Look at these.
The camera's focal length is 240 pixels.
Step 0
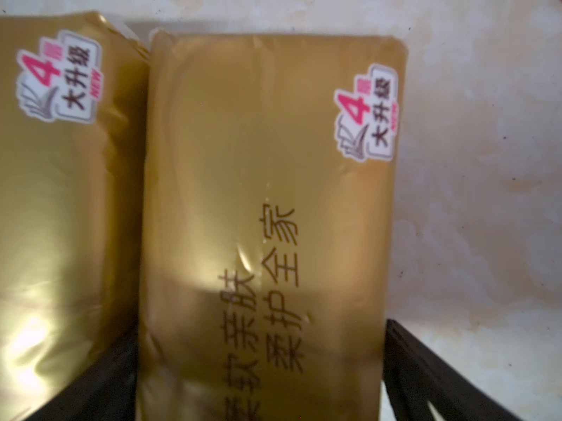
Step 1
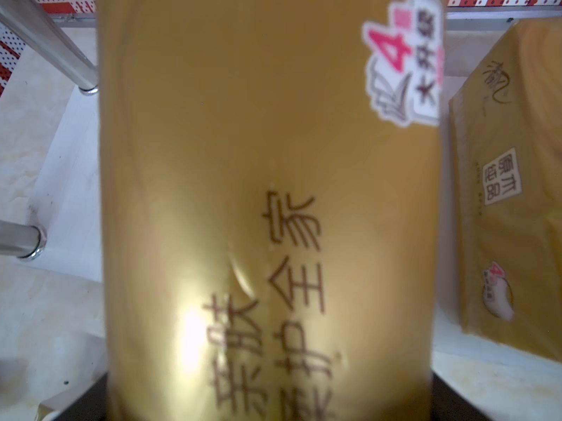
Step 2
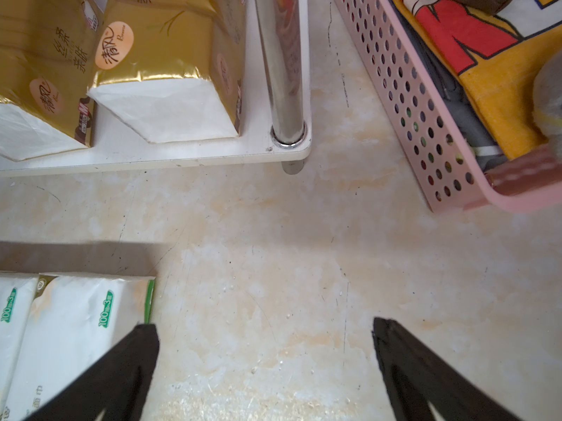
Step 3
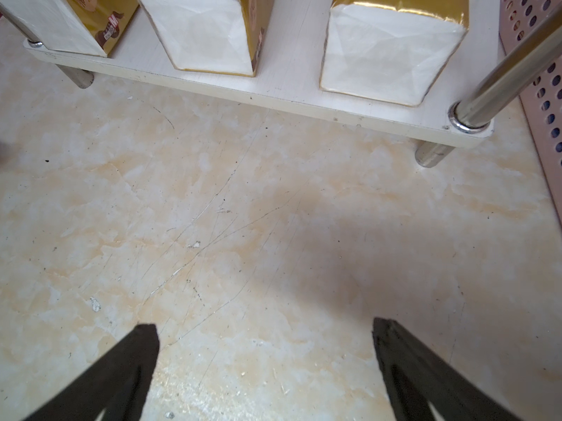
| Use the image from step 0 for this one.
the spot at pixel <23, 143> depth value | 0.064 m |
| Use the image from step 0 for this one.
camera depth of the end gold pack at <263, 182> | 0.066 m |
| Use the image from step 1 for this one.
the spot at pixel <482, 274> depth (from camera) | 0.142 m |
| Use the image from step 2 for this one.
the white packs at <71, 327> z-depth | 0.188 m |
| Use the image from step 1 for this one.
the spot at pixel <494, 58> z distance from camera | 0.148 m |
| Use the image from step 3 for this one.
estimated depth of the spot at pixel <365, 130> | 0.284 m |
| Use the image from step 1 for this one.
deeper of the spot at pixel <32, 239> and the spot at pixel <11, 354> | The spot at pixel <11, 354> |
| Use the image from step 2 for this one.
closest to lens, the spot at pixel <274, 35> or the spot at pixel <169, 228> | The spot at pixel <274, 35> |
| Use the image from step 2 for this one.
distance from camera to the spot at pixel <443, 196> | 0.216 m |
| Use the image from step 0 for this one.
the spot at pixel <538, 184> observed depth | 0.146 m |
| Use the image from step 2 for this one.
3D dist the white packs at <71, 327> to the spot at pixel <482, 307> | 0.356 m |
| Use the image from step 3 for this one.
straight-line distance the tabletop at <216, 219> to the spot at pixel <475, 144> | 0.248 m |
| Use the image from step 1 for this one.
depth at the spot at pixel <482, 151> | 0.151 m |
